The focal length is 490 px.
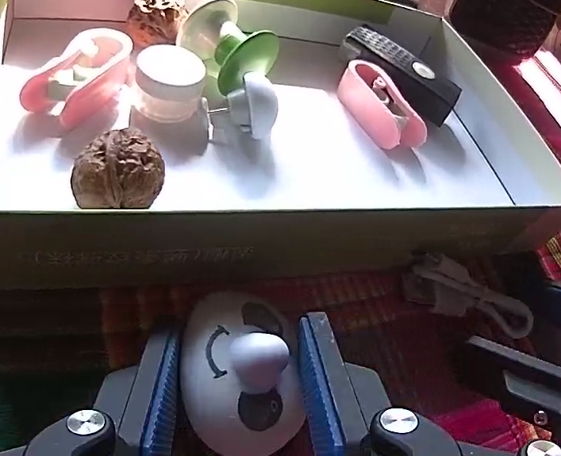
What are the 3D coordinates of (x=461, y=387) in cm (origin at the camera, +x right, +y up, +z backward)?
(6.4, -5.6, -15.7)

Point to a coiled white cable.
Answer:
(469, 299)

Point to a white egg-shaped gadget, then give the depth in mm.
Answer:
[240,399], 106 mm

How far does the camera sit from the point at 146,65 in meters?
0.17

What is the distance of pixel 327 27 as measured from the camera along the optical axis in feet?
0.83

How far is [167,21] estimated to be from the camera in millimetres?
185

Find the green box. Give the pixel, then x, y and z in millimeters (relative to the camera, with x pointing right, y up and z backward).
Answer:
(112,256), at (-43, -8, -119)

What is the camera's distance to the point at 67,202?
0.14 meters

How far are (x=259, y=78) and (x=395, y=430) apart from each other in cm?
13.6

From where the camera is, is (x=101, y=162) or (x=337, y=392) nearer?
(x=337, y=392)

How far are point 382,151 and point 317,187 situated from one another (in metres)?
0.05

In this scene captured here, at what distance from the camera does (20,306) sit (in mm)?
120

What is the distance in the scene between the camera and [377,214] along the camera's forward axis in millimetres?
142

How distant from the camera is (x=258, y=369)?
10.5 centimetres

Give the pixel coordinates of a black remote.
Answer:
(403, 66)

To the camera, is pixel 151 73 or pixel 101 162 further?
pixel 151 73

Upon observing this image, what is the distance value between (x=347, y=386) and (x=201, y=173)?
10.3 cm

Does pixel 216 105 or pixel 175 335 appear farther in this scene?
pixel 216 105

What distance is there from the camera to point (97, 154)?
13.1 centimetres

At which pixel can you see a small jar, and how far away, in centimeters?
(169, 82), 16.8 centimeters

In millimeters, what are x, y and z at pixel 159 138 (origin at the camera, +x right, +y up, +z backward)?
(-44, 33, -175)

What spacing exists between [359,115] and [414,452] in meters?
0.17
